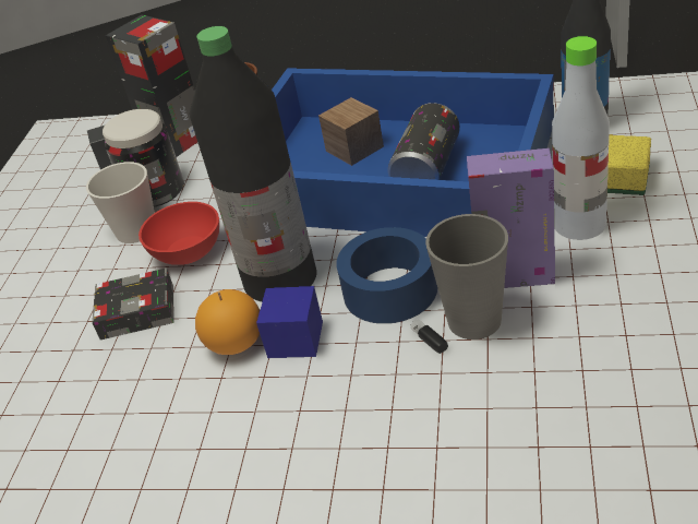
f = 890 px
Checking: how far is the point at [315, 227] from my camera right now in m?
1.115 m.
Checking: how far is the cube at [290, 322] from my camera right now in m?
0.913 m.
Checking: how far is the bowl at [180, 233] from my camera right now in m?
1.136 m.
Checking: how far is the point at [203, 182] from my camera right now in m?
1.234 m.
